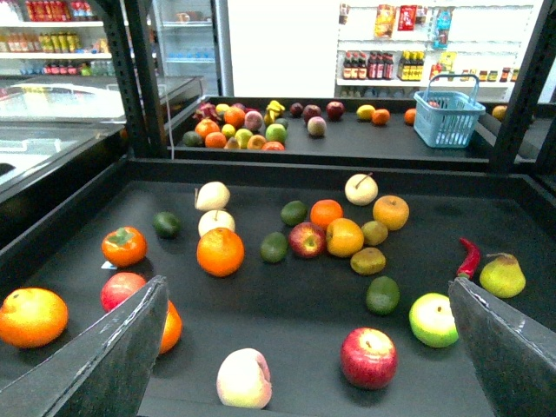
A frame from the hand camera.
Between the red chili at (468,257) and the yellow-green pear at (503,274), the one that comes first in depth is the yellow-green pear.
Relative to the camera, the spot at (328,207) sits at a depth of 33.7 inches.
Of the spot at (376,363) and the spot at (158,157), the one nearer the lens is the spot at (376,363).
From the lens, the spot at (274,115) is about 68.6 inches away.
The camera is separated from the spot at (76,374) by 2.5 inches.
A string stretched from the yellow-green pear at (503,274) to the red chili at (468,257) would measure 4.1 inches.
The camera is separated from the spot at (385,190) by 42.2 inches.
